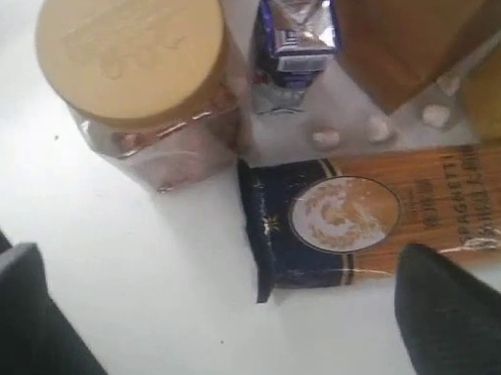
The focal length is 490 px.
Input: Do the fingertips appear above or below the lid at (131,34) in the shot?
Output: below
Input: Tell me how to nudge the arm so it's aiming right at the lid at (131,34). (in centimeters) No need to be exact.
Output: left: 4, up: 5
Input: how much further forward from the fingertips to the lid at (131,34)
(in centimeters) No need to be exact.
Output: 14
